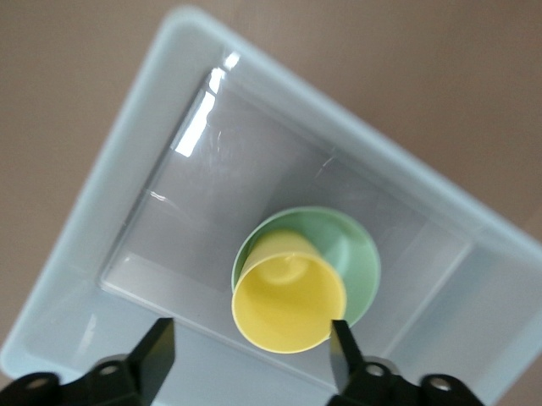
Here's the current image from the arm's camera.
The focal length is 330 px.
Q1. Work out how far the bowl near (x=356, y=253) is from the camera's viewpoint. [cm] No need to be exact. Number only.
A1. 30

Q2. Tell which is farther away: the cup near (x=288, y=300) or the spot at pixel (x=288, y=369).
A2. spot at pixel (x=288, y=369)

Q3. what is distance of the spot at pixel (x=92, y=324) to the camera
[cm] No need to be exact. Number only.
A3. 27

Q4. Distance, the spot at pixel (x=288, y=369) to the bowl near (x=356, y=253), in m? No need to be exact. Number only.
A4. 0.15

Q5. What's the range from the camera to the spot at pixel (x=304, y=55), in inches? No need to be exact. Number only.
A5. 10

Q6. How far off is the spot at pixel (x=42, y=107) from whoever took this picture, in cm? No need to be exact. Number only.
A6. 26

